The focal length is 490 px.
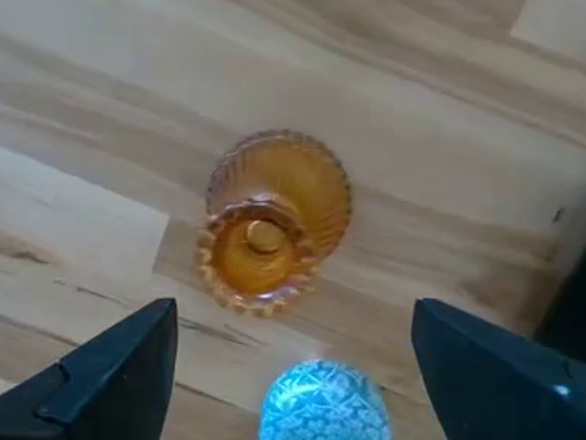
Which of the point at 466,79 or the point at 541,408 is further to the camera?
the point at 466,79

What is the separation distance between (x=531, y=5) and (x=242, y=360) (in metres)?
0.214

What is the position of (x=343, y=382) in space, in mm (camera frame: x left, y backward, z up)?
(-23, -229, -76)

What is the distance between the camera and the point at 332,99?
229 mm

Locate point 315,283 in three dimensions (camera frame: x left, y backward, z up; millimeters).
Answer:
(-11, -250, -32)

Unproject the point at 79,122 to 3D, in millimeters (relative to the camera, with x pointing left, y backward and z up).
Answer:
(106, -238, 48)

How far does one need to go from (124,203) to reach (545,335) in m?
0.207

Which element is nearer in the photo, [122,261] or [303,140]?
[303,140]

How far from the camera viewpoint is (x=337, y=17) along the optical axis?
22.1 cm

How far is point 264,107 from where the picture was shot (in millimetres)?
232

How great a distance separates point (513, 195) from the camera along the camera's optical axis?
0.235 metres

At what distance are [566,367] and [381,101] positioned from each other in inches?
6.73

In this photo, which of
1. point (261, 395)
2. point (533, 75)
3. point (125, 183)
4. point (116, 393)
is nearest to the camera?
point (116, 393)

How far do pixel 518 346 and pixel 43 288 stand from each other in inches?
9.82

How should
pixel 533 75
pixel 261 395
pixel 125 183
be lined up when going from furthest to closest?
pixel 261 395 > pixel 125 183 > pixel 533 75

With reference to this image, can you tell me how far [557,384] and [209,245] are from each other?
107mm

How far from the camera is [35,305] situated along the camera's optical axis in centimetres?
26.3

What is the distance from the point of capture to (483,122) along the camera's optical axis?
0.228m

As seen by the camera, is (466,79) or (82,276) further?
(82,276)

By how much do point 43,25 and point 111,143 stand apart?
6.4 centimetres

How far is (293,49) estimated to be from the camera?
22.5cm

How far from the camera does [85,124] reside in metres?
0.238

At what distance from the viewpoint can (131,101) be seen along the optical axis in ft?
0.769
